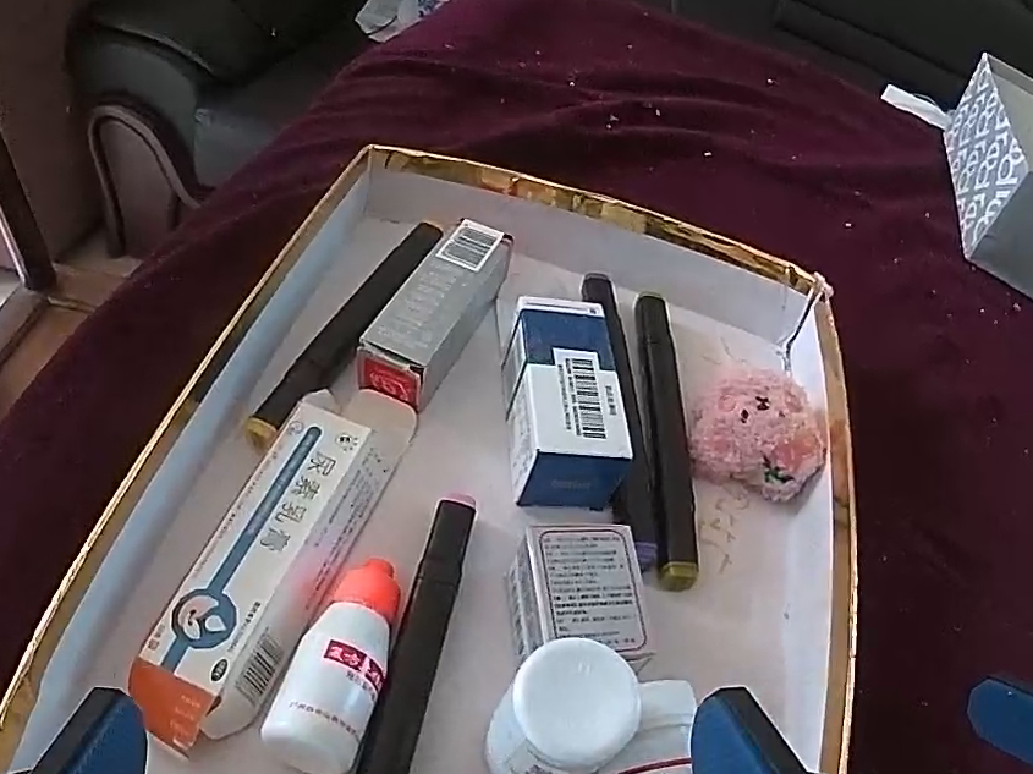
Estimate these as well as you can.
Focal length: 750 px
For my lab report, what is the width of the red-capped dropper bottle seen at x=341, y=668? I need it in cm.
2.6 centimetres.
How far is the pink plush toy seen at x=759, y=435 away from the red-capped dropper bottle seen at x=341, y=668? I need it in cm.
17.0 centimetres.
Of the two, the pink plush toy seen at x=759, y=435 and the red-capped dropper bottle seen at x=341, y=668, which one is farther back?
The pink plush toy.
